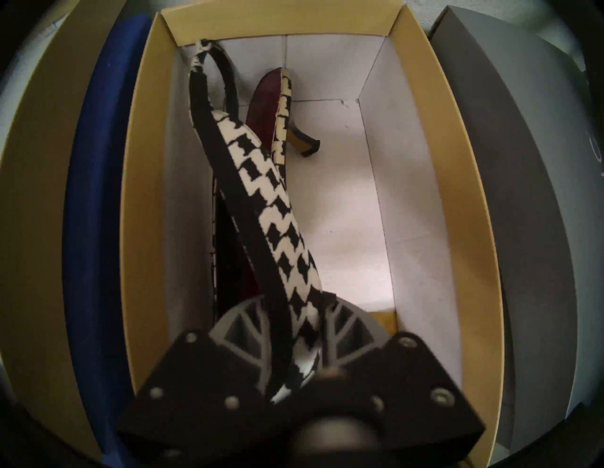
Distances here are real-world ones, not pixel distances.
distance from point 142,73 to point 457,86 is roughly 0.157 m
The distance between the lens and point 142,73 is 0.091 m.
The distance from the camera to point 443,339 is 0.115 m.
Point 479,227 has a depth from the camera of 0.087 m.
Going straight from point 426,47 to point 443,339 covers 0.152 m.
